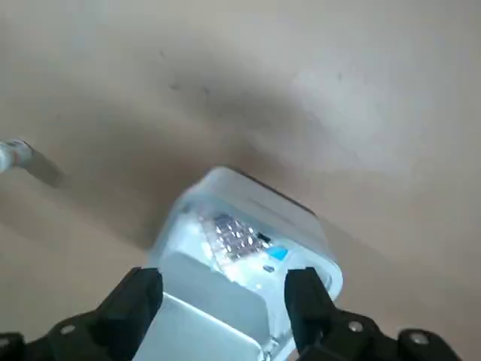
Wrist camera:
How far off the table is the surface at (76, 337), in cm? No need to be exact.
25 cm.
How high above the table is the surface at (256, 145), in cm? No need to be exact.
0 cm.
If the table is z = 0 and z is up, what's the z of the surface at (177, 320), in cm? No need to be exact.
11 cm.
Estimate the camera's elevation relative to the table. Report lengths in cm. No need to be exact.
32 cm.
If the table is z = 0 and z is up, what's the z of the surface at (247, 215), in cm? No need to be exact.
12 cm.
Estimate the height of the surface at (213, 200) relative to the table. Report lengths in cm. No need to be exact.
12 cm.
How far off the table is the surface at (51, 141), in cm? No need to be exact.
0 cm.
